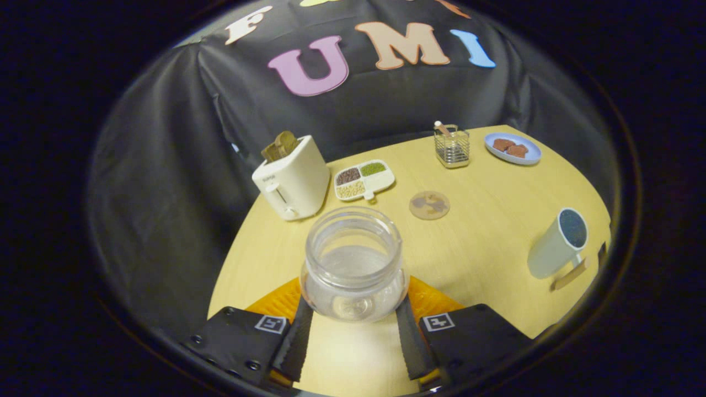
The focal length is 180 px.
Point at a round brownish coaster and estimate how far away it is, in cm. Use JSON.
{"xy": [430, 205], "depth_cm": 34.7}
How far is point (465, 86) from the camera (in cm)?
51.5
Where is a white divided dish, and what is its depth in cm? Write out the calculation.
Pixel: (364, 186)
Edge pixels: (334, 191), (392, 173)
Size in the image = √((392 - 334)² + (191 - 173)²) = 61 px
Physical size ≈ 15.9 cm
Distance from the camera = focal length · physical size / size in the image = 180 · 15.9 / 61 = 46.9 cm
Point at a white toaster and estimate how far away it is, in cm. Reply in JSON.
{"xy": [290, 180], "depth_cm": 36.3}
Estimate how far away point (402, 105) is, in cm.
60.5
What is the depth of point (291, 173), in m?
0.36
